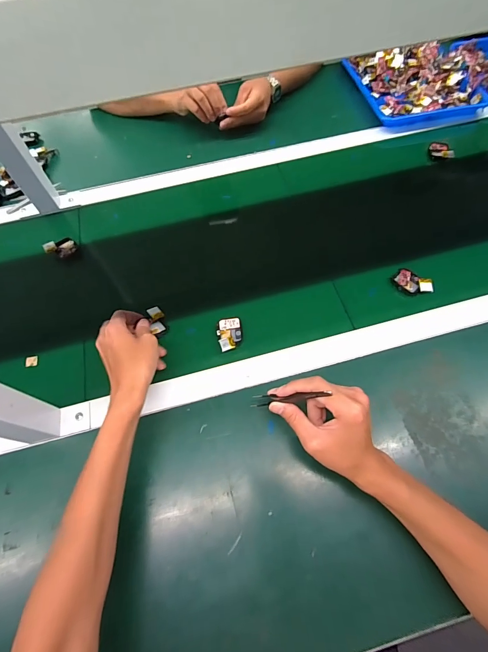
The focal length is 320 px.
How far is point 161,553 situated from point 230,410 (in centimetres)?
17.9

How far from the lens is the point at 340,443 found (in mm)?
337

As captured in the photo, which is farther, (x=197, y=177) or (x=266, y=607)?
(x=197, y=177)

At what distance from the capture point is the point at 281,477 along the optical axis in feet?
1.31

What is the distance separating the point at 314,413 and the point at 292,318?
0.17m

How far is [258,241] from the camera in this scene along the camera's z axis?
0.90m

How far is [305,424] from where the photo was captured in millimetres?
358

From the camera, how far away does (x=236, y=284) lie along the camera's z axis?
94.3 centimetres

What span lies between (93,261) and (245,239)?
42.2 cm

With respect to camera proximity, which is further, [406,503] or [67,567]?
[406,503]

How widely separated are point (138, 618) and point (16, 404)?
26.5 cm

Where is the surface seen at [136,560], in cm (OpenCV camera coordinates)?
(-12.2, 26.7, 36.9)

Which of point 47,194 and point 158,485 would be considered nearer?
point 158,485

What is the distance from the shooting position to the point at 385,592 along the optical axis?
349 millimetres

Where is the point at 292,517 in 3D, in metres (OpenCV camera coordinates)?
(0.057, 0.225, 0.382)

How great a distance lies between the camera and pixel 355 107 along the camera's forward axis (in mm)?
715

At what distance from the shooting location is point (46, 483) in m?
0.41

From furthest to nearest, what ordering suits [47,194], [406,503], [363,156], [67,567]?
[363,156]
[47,194]
[406,503]
[67,567]

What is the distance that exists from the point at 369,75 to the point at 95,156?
0.66 m

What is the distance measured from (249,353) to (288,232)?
513 millimetres

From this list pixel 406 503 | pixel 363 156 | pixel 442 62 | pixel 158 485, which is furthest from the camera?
pixel 442 62

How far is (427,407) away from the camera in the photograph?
43.8cm

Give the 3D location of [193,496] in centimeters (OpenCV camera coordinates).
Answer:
(-6.2, 20.9, 39.7)
